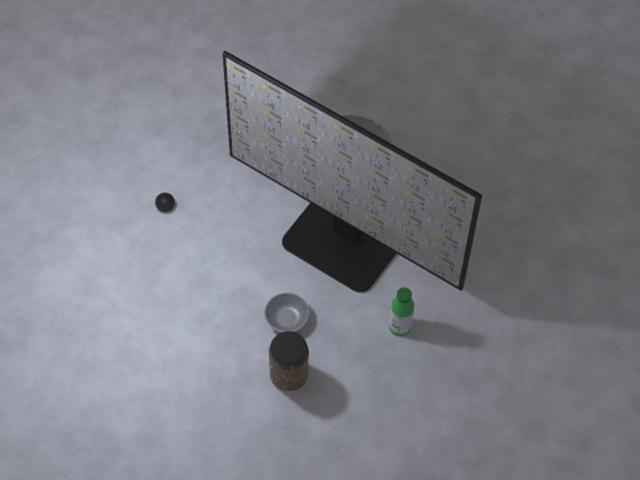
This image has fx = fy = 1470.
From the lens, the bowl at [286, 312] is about 3.03 m away.
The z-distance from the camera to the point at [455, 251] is 2.85 m.
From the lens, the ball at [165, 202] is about 3.12 m away.
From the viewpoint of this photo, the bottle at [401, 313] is 2.92 m away.
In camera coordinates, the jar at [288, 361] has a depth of 2.84 m.
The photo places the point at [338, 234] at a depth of 3.12 m.
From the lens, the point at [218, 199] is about 3.17 m away.
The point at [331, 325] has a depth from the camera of 3.02 m.
